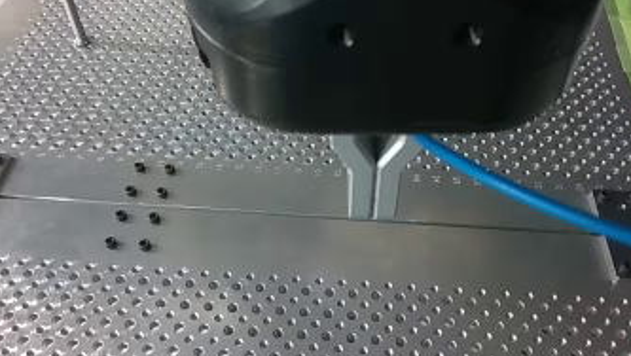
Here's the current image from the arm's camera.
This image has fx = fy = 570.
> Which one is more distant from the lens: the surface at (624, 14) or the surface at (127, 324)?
surface at (624, 14)
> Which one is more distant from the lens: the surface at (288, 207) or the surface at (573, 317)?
surface at (288, 207)
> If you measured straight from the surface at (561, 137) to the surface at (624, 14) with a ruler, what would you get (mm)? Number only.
267
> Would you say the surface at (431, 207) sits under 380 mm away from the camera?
no
